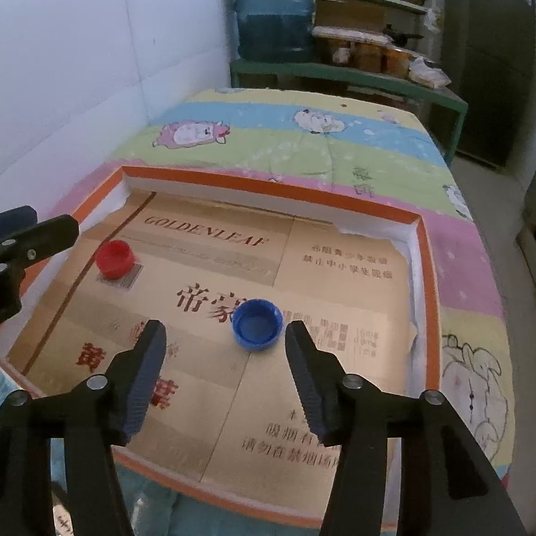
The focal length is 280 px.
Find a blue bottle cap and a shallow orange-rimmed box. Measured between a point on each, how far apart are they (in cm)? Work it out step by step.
Blue bottle cap: pixel (256, 324), depth ≈ 17.0 cm
Shallow orange-rimmed box: pixel (279, 188), depth ≈ 23.7 cm
Offset in the image plane ≈ 10.2 cm
Depth offset = 23.7 - 17.0 = 6.7 cm
Distance = √(offset in the image plane² + depth offset²) = √(10.2² + 6.7²) = 12.2 cm
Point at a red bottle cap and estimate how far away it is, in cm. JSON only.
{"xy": [114, 258], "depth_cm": 20.8}
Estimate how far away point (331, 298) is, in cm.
18.5
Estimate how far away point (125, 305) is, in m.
0.193
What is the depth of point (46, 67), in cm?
23.8
